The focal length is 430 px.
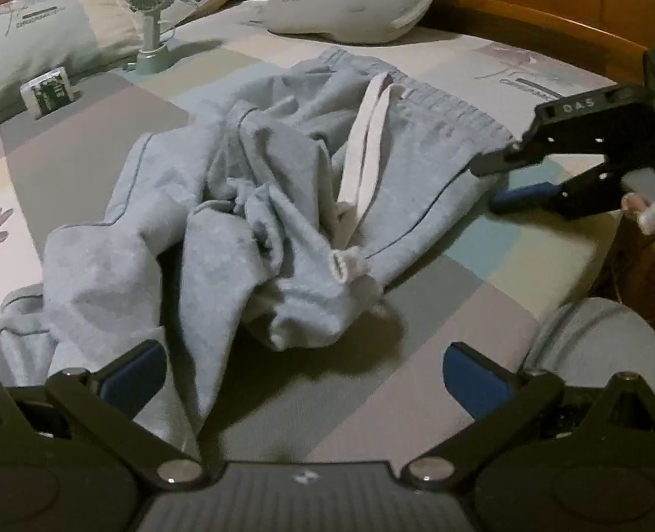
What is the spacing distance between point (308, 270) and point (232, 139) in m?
0.099

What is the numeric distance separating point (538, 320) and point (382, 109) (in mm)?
245

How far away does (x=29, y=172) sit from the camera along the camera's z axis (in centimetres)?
44.5

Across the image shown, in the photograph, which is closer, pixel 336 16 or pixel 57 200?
pixel 57 200

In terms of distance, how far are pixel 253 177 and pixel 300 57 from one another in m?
0.427

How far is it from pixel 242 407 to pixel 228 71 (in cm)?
52.8

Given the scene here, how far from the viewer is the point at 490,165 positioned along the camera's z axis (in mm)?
285

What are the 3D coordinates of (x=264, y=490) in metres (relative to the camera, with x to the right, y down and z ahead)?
(-0.009, 0.034, 0.057)

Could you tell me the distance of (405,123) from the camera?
0.388 meters

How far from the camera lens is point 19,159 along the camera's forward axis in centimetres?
47.4

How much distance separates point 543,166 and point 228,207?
29.3 cm

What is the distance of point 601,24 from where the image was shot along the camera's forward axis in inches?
18.58

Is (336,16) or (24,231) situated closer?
(24,231)

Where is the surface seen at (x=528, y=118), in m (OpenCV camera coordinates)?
(0.227, -0.162, 0.422)

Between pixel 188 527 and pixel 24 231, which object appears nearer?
pixel 188 527

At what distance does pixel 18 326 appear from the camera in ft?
0.651

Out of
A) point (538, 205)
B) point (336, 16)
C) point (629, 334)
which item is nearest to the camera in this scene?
point (629, 334)

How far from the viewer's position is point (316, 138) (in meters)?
0.373

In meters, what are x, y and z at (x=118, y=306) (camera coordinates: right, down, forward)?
(-0.104, 0.021, 0.196)

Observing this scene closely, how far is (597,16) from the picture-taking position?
0.470 m

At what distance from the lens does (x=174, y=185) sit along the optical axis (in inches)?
11.93

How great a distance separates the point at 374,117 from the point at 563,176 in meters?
0.190

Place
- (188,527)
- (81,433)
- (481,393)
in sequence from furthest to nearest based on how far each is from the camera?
1. (481,393)
2. (81,433)
3. (188,527)
